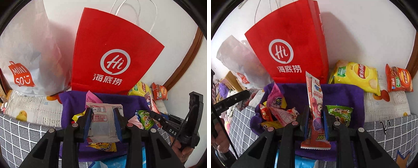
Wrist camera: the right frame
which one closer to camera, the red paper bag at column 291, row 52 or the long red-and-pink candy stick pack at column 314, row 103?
long red-and-pink candy stick pack
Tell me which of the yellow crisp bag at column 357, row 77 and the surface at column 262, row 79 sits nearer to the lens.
yellow crisp bag at column 357, row 77
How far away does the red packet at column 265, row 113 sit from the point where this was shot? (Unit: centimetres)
20.3
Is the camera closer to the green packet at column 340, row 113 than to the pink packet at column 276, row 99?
Yes.
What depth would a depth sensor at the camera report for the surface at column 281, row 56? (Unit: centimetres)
20.3
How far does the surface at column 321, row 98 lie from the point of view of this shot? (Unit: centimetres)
11.9
